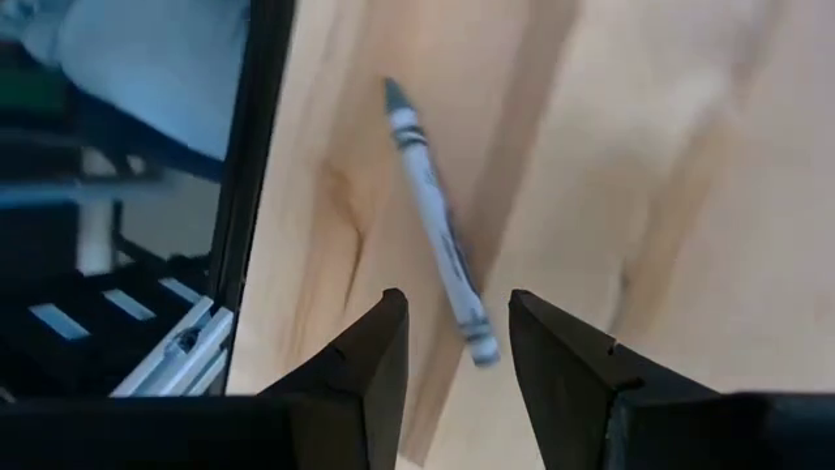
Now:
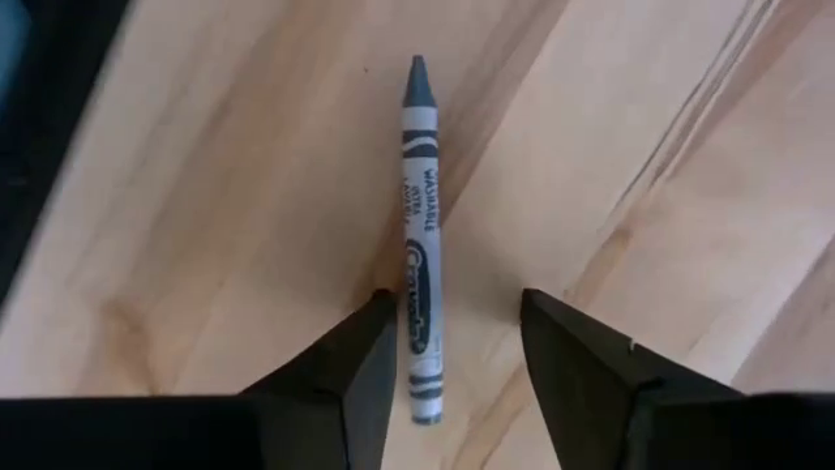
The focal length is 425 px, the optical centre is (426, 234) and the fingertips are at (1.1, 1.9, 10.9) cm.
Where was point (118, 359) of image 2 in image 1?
[332, 206]
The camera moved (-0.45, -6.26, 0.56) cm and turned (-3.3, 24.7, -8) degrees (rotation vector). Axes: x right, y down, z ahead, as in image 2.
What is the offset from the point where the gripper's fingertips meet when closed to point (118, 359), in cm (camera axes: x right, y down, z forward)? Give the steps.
Same point in image 1: (332, 206)
Lens distortion: small
With the camera's turn undone = (332, 206) rotated by (3.3, -24.7, 8) degrees = (111, 141)
Shift in y = 141 - 359 = -218 px
Pixels from centre = 141 - 234 = -93 px
Depth = (focal length · move down - pixels from centre · move ahead) / shift = (425 · (-6.26) - (-93) · 0.56) / (-218) = (-2660.5 - (-52.08)) / (-218) = -2608.42 / (-218) = 12.0 cm
Right of the camera ≈ -8.9 cm
Down from the camera ≈ 3.6 cm
Offset = (right, down, depth) - fingertips = (-8.9, 3.6, 12.0) - (1.1, 1.9, 10.9) = (-10.0, 1.7, 1.1) cm
Is that point where the fingertips would close? no
